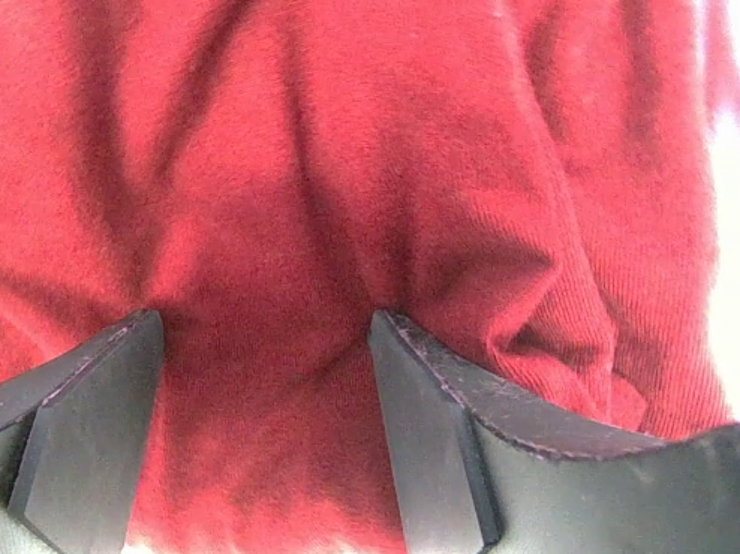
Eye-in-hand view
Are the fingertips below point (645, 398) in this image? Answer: no
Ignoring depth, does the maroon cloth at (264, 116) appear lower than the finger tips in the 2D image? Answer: no
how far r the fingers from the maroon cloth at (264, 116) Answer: 0.050 m
